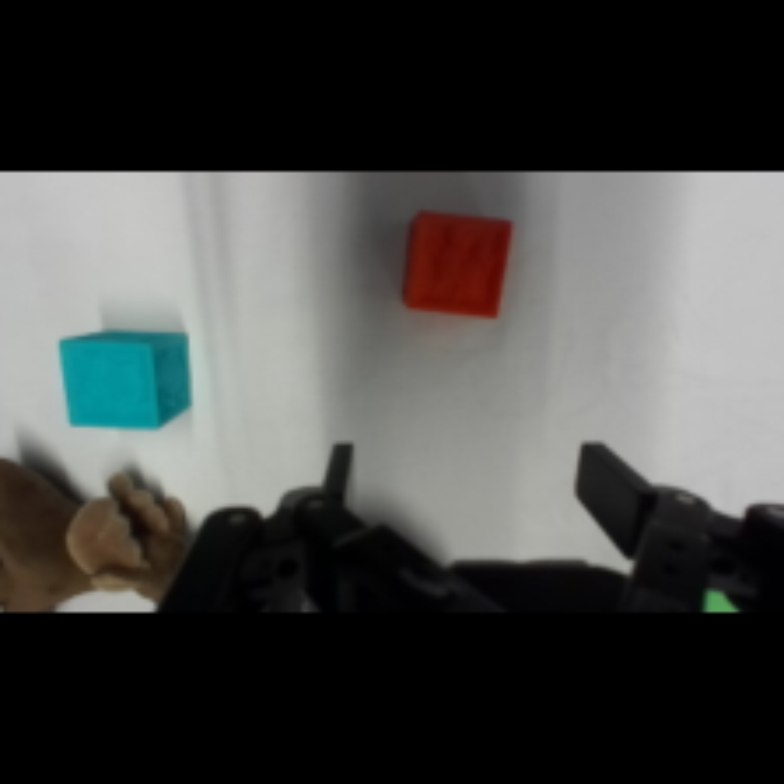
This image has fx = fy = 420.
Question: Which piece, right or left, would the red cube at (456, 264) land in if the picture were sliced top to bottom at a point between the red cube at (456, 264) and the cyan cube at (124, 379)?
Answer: Right.

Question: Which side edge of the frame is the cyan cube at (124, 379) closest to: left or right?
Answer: Left.

